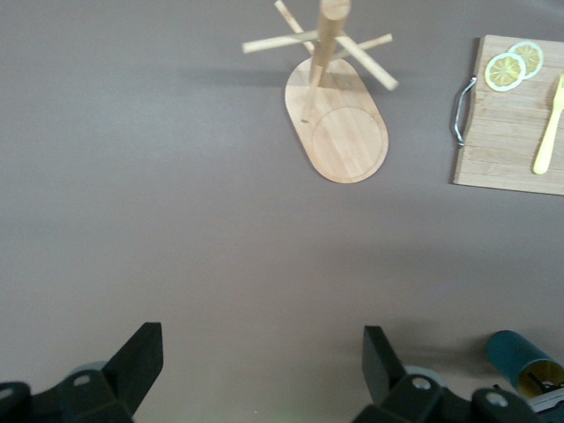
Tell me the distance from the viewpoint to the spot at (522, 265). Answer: 615 millimetres
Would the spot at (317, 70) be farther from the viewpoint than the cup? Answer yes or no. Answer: no
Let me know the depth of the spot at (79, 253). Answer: 629 millimetres
